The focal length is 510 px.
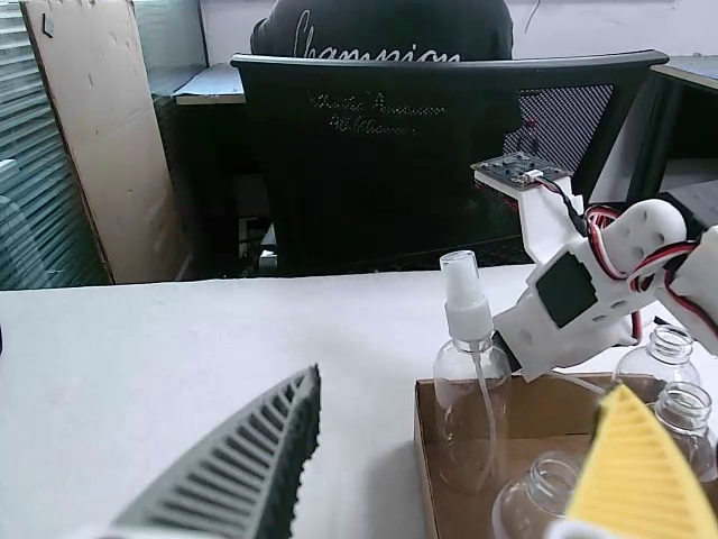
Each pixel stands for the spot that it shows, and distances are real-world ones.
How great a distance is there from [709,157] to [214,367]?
189.3cm

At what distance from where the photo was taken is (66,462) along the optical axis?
345 mm

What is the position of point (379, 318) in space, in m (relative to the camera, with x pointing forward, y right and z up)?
(0.456, 0.029, -0.049)

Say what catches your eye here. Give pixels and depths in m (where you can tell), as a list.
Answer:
- office chair (448, 145): 0.602 m
- bottle (467, 393)

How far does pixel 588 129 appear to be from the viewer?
60.4 cm

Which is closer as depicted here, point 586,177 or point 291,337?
point 291,337

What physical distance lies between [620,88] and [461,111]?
17.7 centimetres

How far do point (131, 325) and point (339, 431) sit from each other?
0.226m

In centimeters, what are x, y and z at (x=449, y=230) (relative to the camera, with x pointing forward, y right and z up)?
(67.8, 13.6, 4.4)

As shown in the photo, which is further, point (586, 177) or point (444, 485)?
point (586, 177)

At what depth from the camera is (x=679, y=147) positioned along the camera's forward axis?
1669 millimetres

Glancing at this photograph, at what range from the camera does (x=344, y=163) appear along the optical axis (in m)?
0.610

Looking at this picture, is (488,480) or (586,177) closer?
(488,480)

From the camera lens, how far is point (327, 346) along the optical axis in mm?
425

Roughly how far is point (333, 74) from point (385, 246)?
23.9cm

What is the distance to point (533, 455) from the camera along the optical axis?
335 millimetres

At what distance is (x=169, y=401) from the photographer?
0.387 meters

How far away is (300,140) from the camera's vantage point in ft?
1.932
